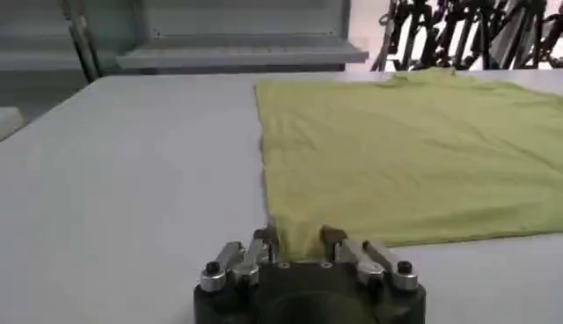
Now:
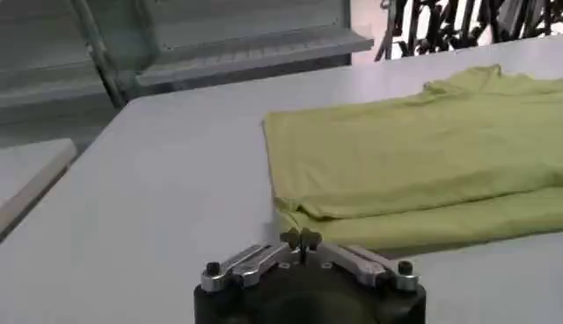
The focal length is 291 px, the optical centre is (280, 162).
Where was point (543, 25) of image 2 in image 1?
[531, 62]
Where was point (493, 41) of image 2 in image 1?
[483, 69]
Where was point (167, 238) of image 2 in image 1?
[95, 235]
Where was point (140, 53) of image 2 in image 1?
[126, 34]
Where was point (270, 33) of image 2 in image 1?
[266, 34]
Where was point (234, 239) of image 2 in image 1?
[176, 245]
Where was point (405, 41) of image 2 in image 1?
[400, 60]
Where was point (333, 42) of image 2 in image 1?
[328, 50]
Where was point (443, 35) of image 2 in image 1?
[437, 59]
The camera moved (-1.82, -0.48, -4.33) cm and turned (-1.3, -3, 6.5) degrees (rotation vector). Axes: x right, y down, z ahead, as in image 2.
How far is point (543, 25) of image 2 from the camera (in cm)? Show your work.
In image 1: (531, 62)
Lens distortion: small
With the camera's turn undone = (531, 62) rotated by (1.3, 3, -6.5) degrees = (547, 19)
Shift in y = 19 − 25 = -6 px, too small to triangulate
Estimated depth ≈ 129.8 cm
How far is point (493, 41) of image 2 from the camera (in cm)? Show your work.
In image 1: (483, 69)
Lens distortion: small
With the camera's turn undone = (483, 69) rotated by (1.3, 3, -6.5) degrees = (495, 34)
Shift in y = 34 − 41 = -7 px, too small to triangulate
Estimated depth ≈ 135.8 cm
